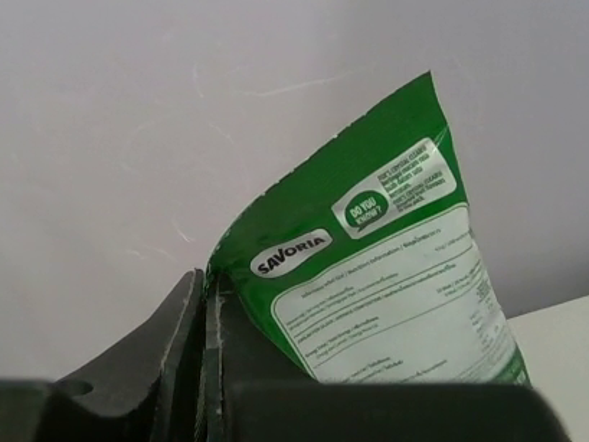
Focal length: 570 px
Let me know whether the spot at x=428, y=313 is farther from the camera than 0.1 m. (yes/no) Yes
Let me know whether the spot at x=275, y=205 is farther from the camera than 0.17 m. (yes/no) No
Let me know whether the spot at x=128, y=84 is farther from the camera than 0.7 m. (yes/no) No
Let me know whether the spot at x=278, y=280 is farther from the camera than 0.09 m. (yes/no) Yes
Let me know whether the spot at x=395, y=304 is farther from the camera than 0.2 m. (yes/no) No
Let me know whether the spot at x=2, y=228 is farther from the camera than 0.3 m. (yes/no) Yes
